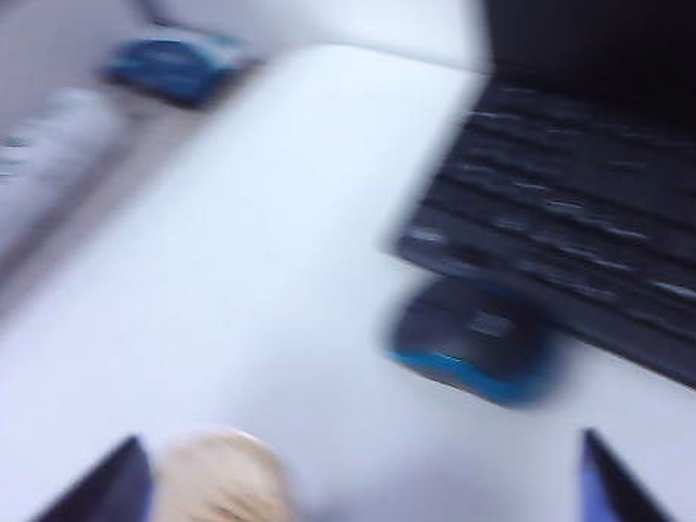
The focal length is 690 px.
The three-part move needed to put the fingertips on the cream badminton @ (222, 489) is 76 millimeters left, 168 millimeters down and 105 millimeters forward.
